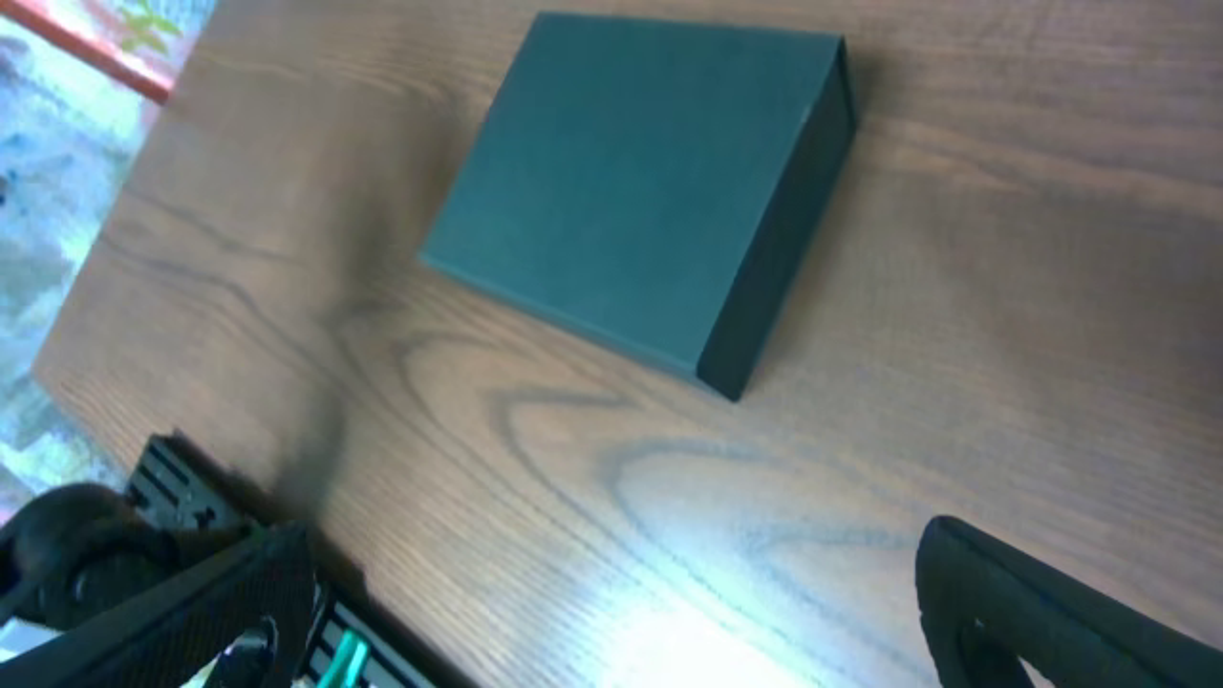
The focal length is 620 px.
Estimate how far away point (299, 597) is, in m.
0.092
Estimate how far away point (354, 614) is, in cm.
42.3
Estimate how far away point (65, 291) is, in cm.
81.7
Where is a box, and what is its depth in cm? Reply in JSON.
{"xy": [646, 180], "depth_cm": 32.7}
